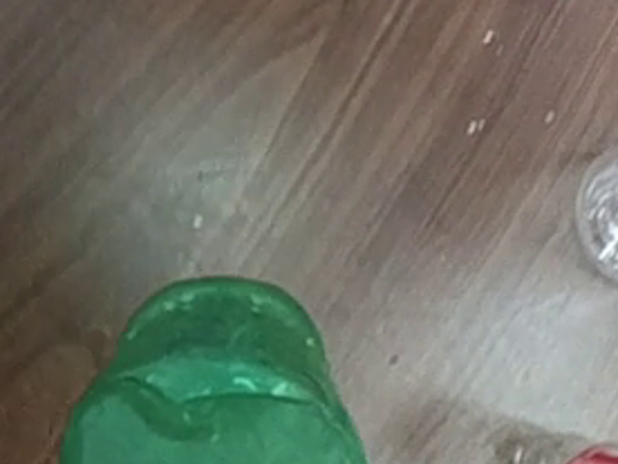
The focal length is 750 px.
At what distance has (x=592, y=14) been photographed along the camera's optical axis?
0.376 meters

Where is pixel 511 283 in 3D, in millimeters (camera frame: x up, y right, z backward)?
(-25, 96, -349)

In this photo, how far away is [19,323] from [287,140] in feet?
0.477

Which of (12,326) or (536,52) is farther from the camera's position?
(536,52)

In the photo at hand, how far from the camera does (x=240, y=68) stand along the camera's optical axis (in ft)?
1.117

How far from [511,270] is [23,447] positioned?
9.27 inches

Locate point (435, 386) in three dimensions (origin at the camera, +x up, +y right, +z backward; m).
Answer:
(-0.070, 0.058, -0.336)

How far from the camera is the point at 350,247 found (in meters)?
0.338

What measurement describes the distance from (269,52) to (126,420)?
0.828ft

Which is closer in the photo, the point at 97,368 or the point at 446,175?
the point at 97,368

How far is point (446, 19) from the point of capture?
14.22 inches

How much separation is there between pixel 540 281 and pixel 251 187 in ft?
0.475

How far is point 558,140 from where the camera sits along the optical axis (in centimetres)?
36.2

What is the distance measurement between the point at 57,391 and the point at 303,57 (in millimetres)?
188

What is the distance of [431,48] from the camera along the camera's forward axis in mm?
357

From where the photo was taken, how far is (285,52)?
34.5cm

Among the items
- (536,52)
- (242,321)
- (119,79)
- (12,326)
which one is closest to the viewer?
(242,321)

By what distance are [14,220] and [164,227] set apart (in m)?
0.067

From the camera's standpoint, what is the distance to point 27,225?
0.315m

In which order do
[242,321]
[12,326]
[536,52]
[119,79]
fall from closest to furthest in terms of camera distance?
[242,321], [12,326], [119,79], [536,52]

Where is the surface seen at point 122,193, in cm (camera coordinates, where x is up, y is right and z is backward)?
(1.7, -8.2, -32.4)

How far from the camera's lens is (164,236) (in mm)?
325

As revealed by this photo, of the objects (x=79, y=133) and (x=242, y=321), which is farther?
(x=79, y=133)
